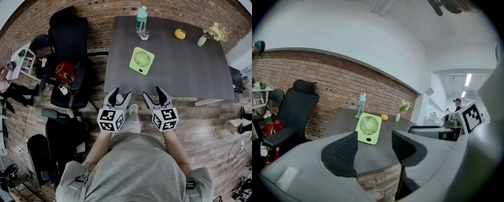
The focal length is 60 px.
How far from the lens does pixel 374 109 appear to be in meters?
1.02

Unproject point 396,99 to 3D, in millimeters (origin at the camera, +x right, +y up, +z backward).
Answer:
(365, 29, -1211)

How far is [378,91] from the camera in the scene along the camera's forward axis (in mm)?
1015

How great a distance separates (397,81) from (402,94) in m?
0.30

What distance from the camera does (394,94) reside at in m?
1.17

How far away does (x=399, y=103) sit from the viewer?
127.3 centimetres

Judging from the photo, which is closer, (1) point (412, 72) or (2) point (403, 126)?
(2) point (403, 126)

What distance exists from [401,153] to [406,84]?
1.28 metres

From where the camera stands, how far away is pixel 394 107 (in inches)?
47.75

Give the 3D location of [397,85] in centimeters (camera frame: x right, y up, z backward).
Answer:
(38.6, 30.6, -117.8)

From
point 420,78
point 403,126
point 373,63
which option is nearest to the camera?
point 403,126

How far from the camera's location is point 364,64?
75.7 cm

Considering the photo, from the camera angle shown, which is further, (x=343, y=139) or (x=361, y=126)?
(x=361, y=126)

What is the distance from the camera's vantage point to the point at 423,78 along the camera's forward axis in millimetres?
1393

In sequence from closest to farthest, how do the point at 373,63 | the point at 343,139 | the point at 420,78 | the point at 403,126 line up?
the point at 343,139 → the point at 403,126 → the point at 373,63 → the point at 420,78

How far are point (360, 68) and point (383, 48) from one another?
504mm

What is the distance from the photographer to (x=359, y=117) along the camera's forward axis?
1.890 feet

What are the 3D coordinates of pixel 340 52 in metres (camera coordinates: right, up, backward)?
(-0.458, 0.592, -0.564)

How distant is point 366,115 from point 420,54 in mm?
2069

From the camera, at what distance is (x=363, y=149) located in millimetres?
246

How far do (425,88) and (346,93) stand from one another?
1.76m

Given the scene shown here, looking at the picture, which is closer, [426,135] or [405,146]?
[405,146]

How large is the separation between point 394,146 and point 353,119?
0.55 meters
